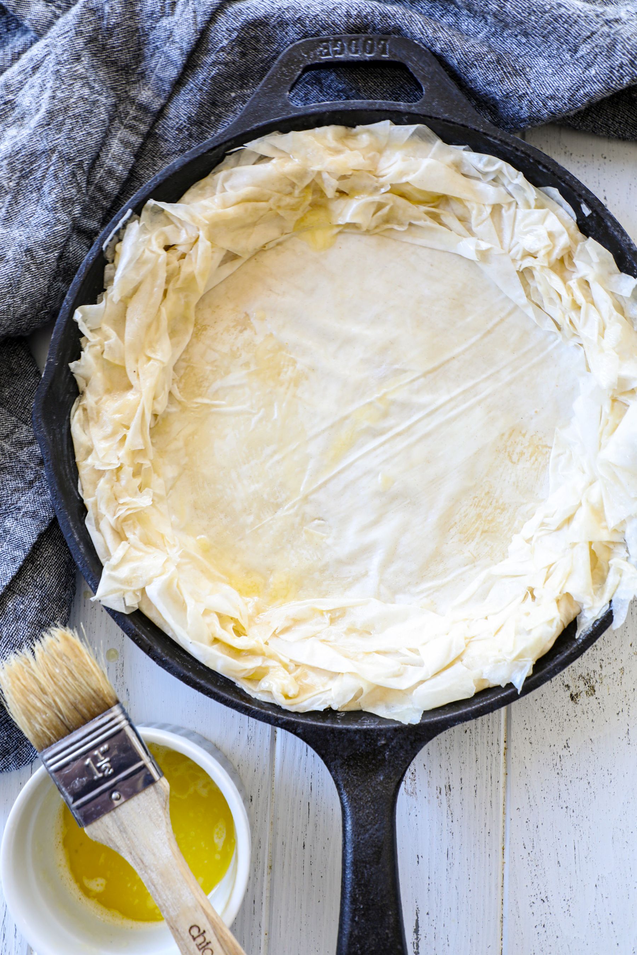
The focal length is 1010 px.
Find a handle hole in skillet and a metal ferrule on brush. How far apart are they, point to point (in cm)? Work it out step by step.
Handle hole in skillet: at (356, 83), depth ≈ 44.9 cm
Metal ferrule on brush: at (101, 765), depth ≈ 38.0 cm
Offset in the image plane ≈ 30.0 cm
Depth offset = 44.9 − 38.0 = 6.9 cm
Total distance = √(offset in the image plane² + depth offset²) = √(30.0² + 6.9²) = 30.8 cm
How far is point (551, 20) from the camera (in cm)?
43.4
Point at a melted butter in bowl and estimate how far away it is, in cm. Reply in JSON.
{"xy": [188, 831], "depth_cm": 44.3}
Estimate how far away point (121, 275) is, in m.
0.422
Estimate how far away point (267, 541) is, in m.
0.455
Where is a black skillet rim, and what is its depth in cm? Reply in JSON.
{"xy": [53, 436], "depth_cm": 41.2}
